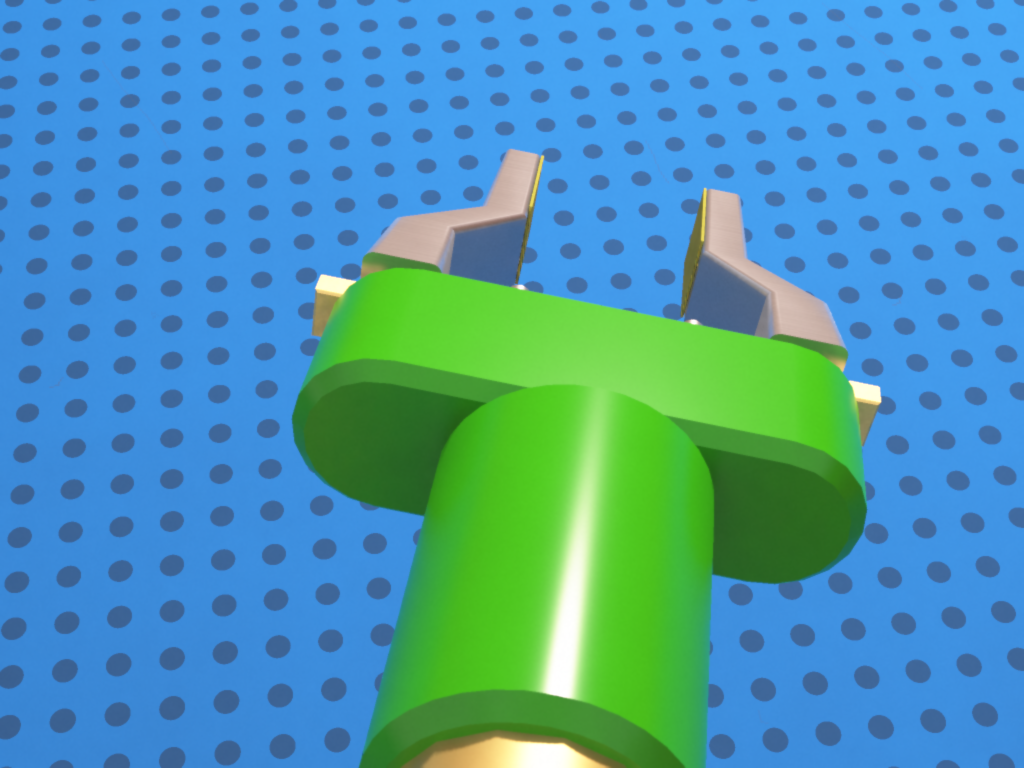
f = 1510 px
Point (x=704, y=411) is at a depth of 10.4 in.
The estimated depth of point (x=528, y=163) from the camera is 13.3 in.
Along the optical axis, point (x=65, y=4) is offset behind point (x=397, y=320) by 21.1 in.
